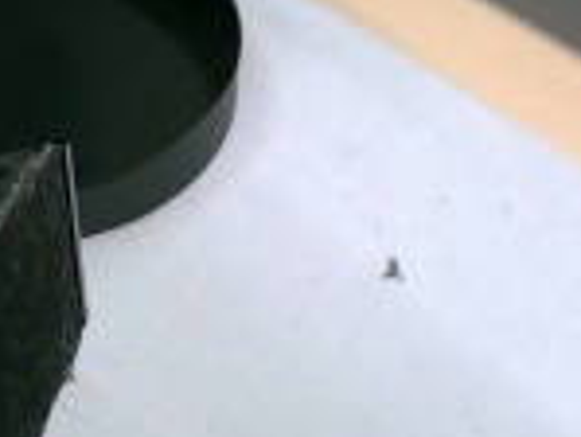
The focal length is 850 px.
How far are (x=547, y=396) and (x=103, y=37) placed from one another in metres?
0.223

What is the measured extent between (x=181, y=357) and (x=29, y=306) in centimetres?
18.8

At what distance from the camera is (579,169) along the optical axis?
0.341 m

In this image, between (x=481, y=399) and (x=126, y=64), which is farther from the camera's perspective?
(x=126, y=64)

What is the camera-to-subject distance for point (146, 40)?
0.352 m

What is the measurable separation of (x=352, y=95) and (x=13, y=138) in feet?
0.447

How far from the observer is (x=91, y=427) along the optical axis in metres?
0.264

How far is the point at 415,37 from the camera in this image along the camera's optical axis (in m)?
0.400

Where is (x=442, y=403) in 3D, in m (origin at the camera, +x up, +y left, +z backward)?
(-0.062, -0.050, -0.280)

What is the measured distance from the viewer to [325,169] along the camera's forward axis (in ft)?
1.083

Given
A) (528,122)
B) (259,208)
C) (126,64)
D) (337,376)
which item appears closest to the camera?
(337,376)

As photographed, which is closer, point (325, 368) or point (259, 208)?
point (325, 368)

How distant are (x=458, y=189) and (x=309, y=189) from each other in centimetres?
5.8

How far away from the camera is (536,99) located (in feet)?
1.253

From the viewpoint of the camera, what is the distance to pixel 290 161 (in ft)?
1.083

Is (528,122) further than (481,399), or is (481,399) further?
(528,122)

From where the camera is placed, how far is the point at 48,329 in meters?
0.100

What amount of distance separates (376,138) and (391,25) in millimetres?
88

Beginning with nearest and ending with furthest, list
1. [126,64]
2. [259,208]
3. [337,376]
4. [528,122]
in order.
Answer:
[337,376] < [259,208] < [126,64] < [528,122]

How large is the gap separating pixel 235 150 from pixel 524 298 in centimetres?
12.2

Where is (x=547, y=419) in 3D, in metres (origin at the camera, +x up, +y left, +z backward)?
(-0.067, -0.086, -0.281)

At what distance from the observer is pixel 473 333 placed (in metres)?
0.296

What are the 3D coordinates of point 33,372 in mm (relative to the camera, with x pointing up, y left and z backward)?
(-18, 29, -96)
